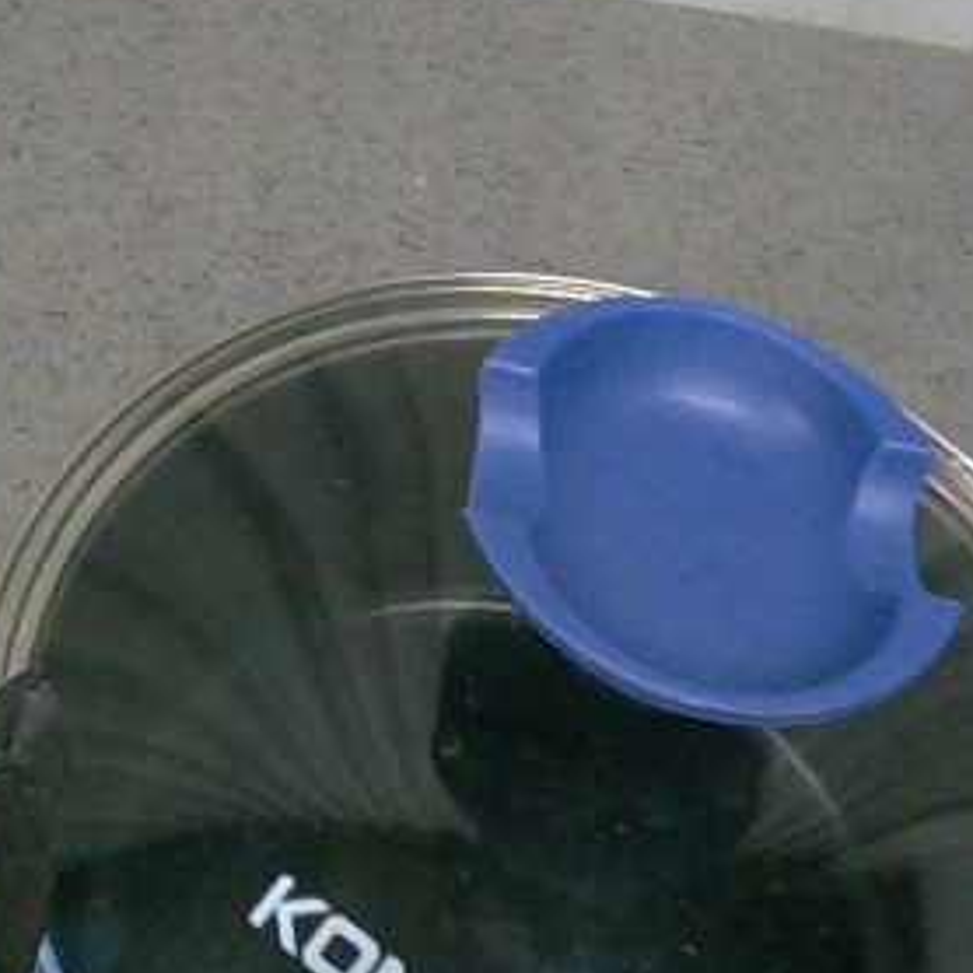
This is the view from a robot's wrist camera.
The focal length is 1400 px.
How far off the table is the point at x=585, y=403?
12.8cm
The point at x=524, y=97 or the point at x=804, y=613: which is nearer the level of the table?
the point at x=524, y=97
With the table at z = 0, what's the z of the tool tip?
15.9cm
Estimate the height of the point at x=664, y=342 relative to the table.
13.0cm
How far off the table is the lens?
24.3cm
